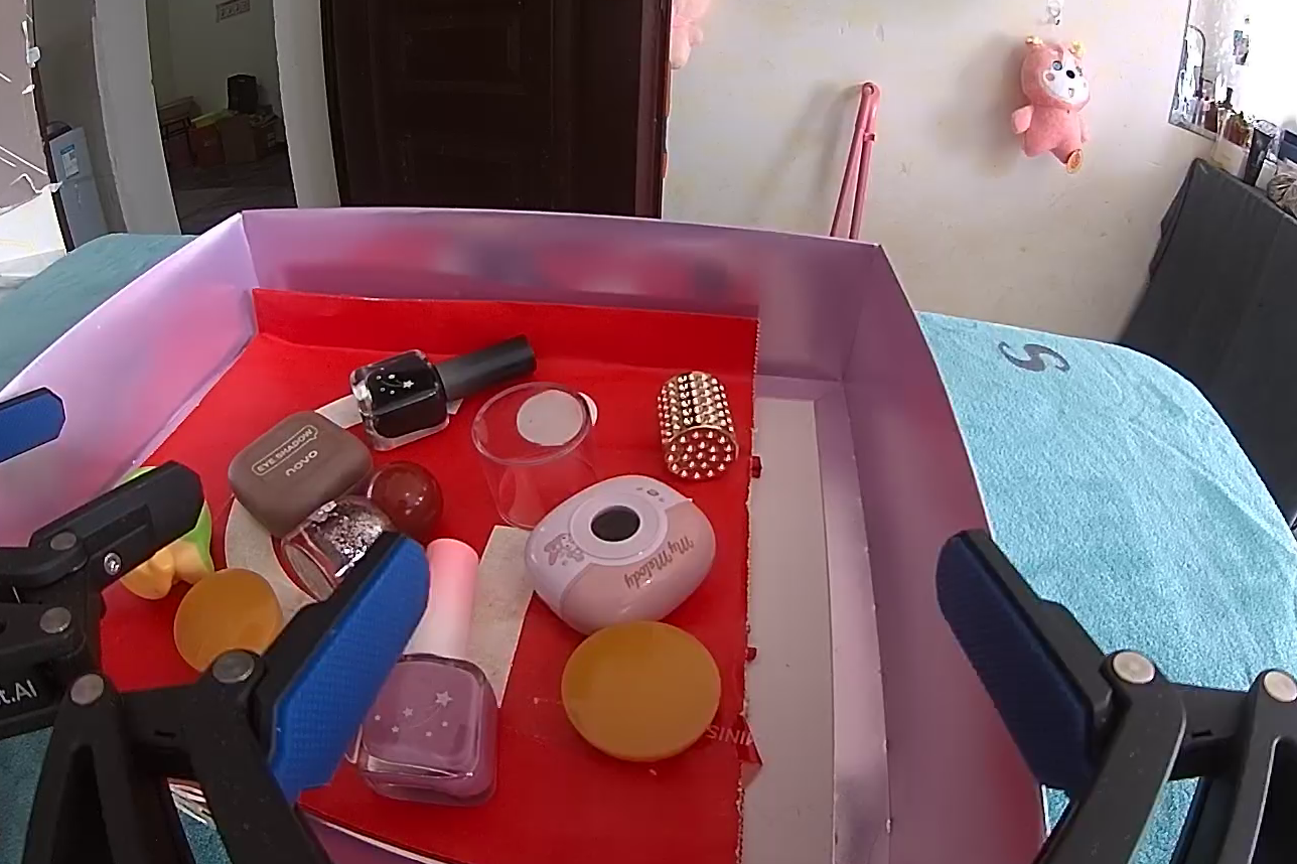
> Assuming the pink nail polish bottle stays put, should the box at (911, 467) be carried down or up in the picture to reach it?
Down
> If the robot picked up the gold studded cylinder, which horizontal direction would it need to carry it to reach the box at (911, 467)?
Right
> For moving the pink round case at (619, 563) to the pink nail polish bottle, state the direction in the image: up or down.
Down
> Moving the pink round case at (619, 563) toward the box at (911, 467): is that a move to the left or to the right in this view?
Right
